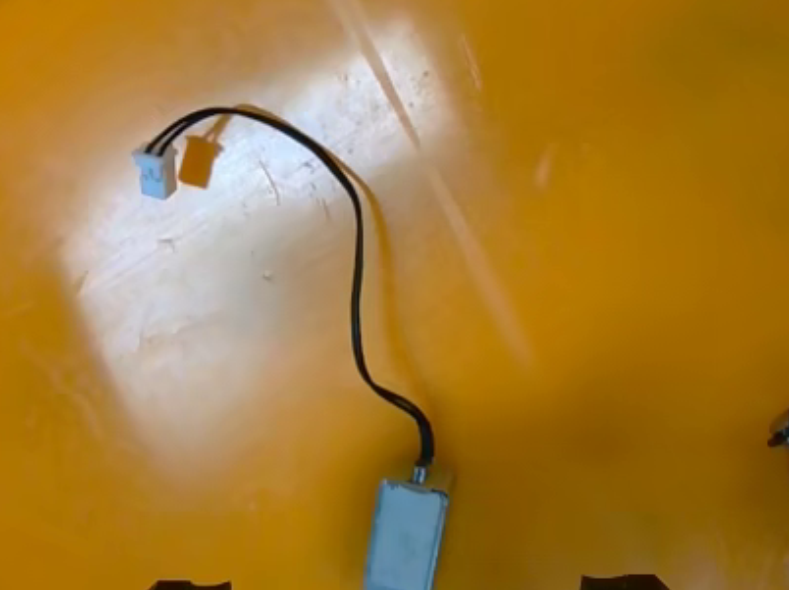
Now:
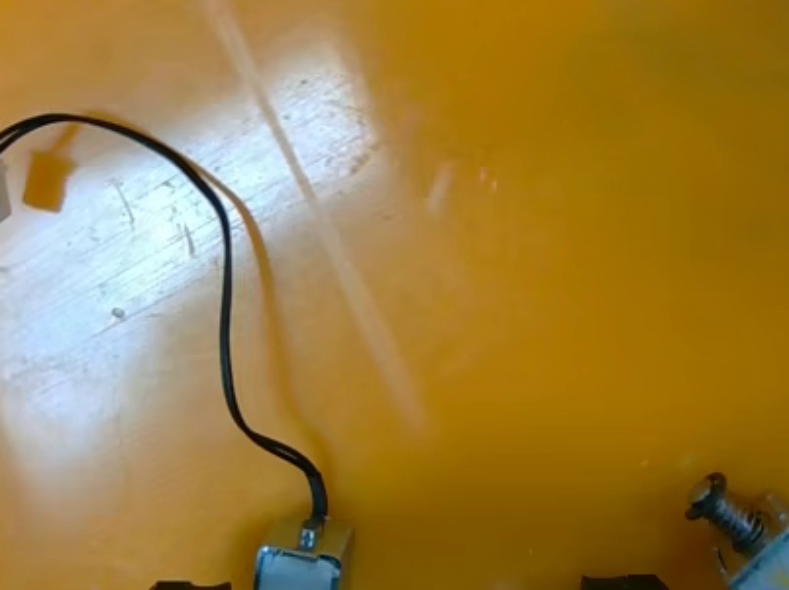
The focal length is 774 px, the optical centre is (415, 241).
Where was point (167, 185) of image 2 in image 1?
[307, 165]
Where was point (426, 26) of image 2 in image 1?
[531, 21]
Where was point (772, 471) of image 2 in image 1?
out of view
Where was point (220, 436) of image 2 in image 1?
[357, 379]
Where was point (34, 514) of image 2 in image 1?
[199, 446]
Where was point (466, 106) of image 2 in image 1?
[567, 91]
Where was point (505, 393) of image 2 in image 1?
[604, 339]
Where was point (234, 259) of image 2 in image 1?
[364, 231]
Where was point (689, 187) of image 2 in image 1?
[769, 156]
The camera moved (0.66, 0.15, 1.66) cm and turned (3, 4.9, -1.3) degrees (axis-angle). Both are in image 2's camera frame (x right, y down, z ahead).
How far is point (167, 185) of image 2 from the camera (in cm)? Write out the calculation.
Match in image 1: (307, 165)
Lens distortion: small
With the camera's turn undone = (307, 165) rotated by (-3, -4.9, 1.3) degrees = (240, 202)
Disparity in x = 240 - 167 = 73 px
Pixels from centre = 240 - 415 = -175 px
Depth = (focal length · move right - pixels from centre · move ahead) / disparity = (774 · 0.66 - (-175) · 1.66) / 73 = (510.84 - (-290.5)) / 73 = 801.34 / 73 = 11.0 cm
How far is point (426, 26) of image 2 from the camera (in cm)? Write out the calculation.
Match in image 1: (531, 21)
Lens distortion: small
With the camera's turn undone = (531, 21) rotated by (-3, -4.9, 1.3) degrees = (467, 68)
Disparity in y = 68 - 26 = 42 px
Pixels from centre = 68 - 241 = -173 px
Depth = (focal length · move down - pixels from centre · move ahead) / disparity = (774 · 0.15 - (-173) · 1.66) / 42 = (116.1 - (-287.18)) / 42 = 403.28 / 42 = 9.6 cm
